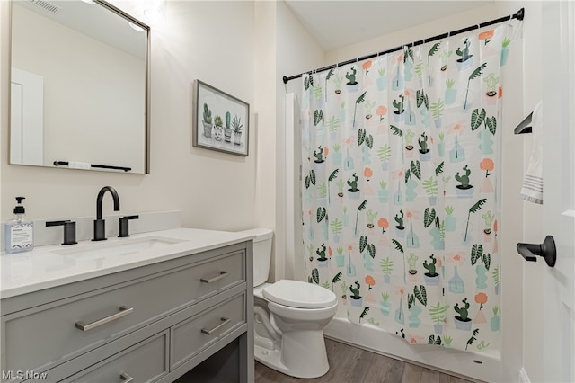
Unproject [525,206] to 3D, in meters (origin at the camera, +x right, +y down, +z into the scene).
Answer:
(1.24, 0.08, 1.43)

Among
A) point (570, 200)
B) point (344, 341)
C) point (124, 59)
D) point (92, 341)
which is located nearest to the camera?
point (570, 200)

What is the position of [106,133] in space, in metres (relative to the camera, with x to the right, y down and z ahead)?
(-0.82, -0.26, 1.24)

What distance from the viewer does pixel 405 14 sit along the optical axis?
2373 millimetres

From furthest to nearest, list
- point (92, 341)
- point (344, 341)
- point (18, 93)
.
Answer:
point (344, 341)
point (18, 93)
point (92, 341)

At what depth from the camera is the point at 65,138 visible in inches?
43.4

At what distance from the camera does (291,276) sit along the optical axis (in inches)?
86.8

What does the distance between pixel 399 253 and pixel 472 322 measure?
53 centimetres

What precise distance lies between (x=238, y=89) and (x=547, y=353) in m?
2.06

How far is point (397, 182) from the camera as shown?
5.89ft

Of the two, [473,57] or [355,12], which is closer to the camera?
[473,57]

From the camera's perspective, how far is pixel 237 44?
6.72 ft

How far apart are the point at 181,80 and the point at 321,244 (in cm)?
147

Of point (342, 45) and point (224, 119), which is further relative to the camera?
point (342, 45)

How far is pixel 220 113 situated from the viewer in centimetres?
186

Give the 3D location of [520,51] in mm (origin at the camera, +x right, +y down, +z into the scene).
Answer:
(1251, -749, 1471)

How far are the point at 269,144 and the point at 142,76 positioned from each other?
100 centimetres

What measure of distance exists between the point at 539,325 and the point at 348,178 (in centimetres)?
123

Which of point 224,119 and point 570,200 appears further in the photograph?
point 224,119

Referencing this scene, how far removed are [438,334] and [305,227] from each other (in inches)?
42.5

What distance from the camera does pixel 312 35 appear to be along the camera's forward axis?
105 inches

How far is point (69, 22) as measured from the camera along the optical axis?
1.12 metres

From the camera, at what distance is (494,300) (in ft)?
5.06
